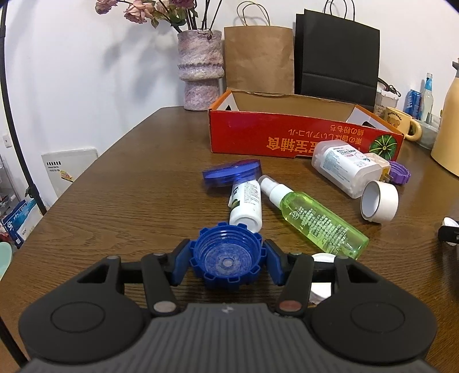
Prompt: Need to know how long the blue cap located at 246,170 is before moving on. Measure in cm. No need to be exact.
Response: 6 centimetres

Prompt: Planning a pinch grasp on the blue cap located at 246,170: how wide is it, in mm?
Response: 22 millimetres

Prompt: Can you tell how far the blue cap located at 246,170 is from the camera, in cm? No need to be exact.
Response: 22 centimetres

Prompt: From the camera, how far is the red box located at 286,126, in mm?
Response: 290 millimetres

